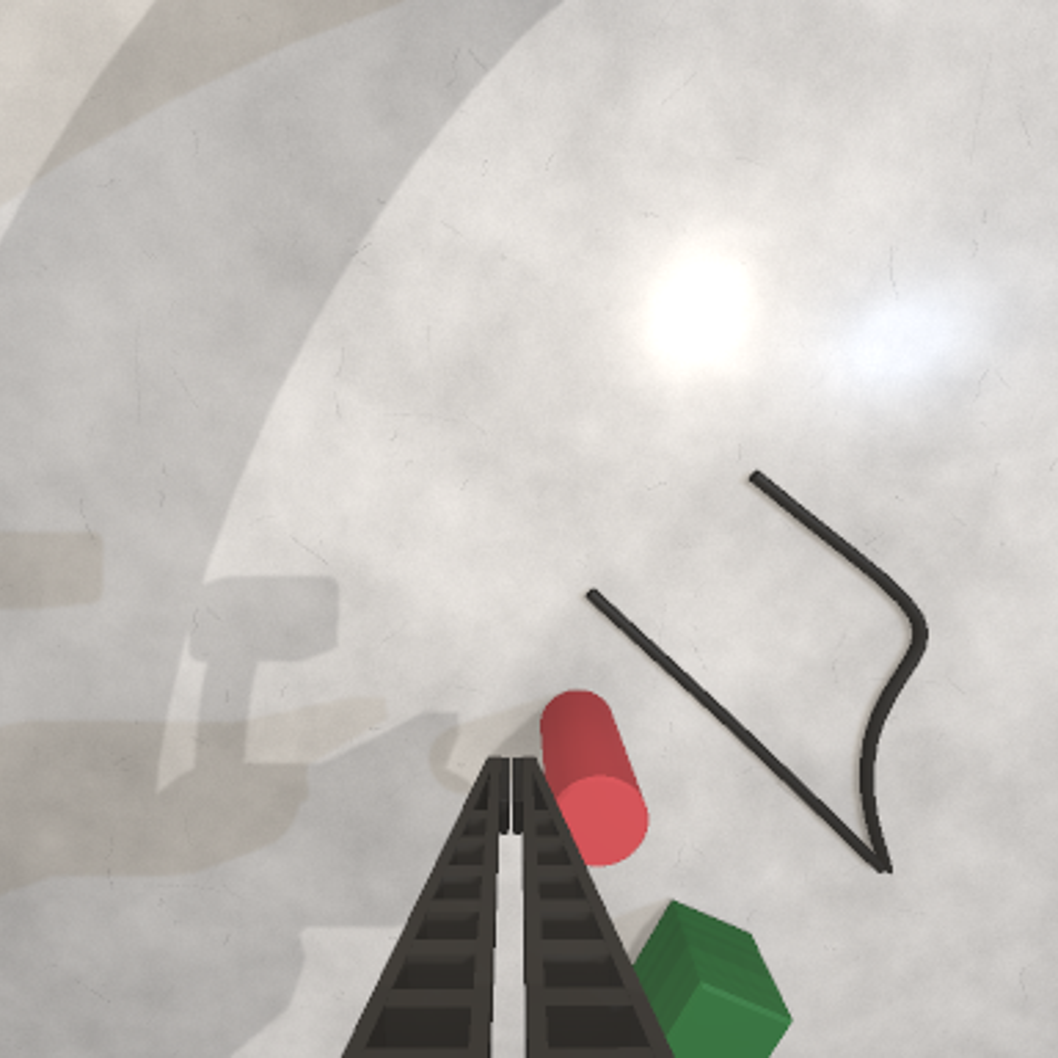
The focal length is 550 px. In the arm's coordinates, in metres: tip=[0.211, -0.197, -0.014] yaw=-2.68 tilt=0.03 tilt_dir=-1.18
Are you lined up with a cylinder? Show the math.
Cylinder: pixel (593, 778)
Spot straight below the gripper: (512, 663)
Error right in the image ≈ 0.022 m
Error up in the image ≈ -0.011 m
Image right, in the arm's axes = (cos(yaw), sin(yaw)) = (cos(-2.68), sin(-2.68)) = (-0.895, -0.445)
Image up, in the arm's axes = (-sin(yaw), cos(yaw)) = (0.445, -0.895)
Move = error right × image right + error up × image up = 0.022 × (-0.895, -0.445) + (-0.011) × (0.445, -0.895) = (-0.025, 0.000) m
New position = tip + move = (0.211, -0.197) + (-0.025, 0.000) = (0.186, -0.197) m
Length of the move = √((-0.025)² + 0.000²) = 0.025 m
Lined up (within 0.02 m)? 0.025 ≥ 0.02, so no
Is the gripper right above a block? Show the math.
Block: pixel (709, 987)
Spot straight below the gripper: (512, 663)
Error right in the image ≈ 0.067 m
Error up in the image ≈ -0.100 m
Image right, in the arm's axes = (cos(yaw), sin(yaw)) = (cos(-2.68), sin(-2.68)) = (-0.895, -0.445)
Image up, in the arm's axes = (-sin(yaw), cos(yaw)) = (0.445, -0.895)
Move = error right × image right + error up × image up = 0.067 × (-0.895, -0.445) + (-0.100) × (0.445, -0.895) = (-0.104, 0.060) m
New position = tip + move = (0.211, -0.197) + (-0.104, 0.060) = (0.107, -0.137) m
Length of the move = √((-0.104)² + 0.060²) = 0.120 m
Lined up (within 0.02 m)? 0.120 ≥ 0.02, so no
